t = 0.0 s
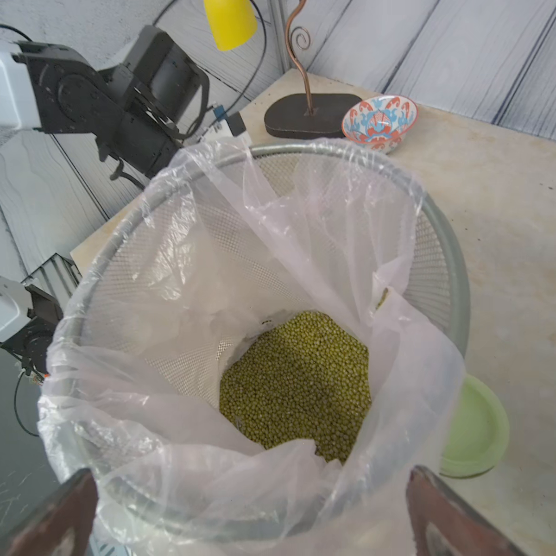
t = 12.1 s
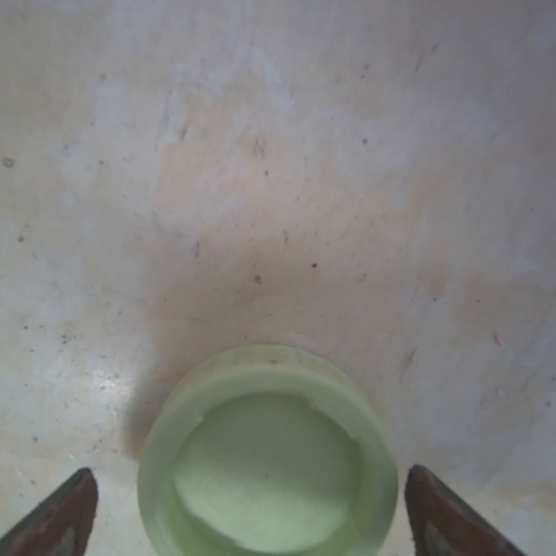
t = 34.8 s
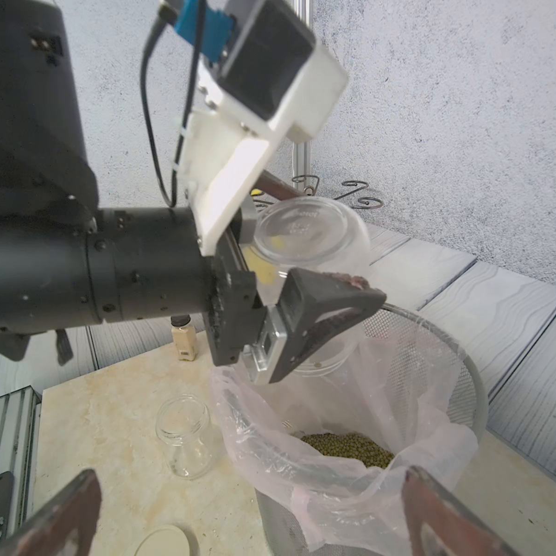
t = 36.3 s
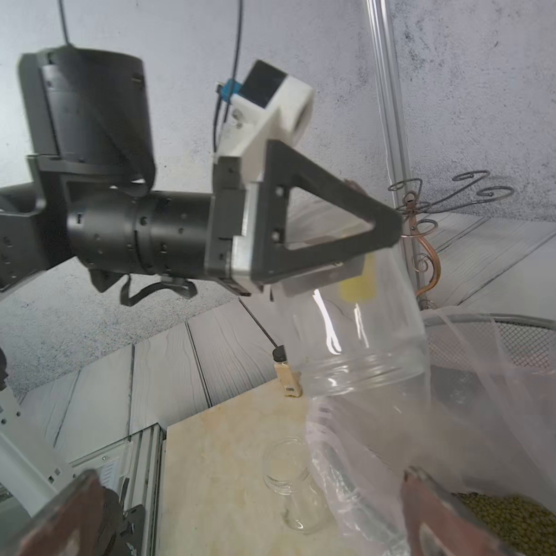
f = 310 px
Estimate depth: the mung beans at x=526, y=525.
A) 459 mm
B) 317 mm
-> B)
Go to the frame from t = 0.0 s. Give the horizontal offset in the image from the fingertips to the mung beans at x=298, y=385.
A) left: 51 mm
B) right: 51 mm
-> B)
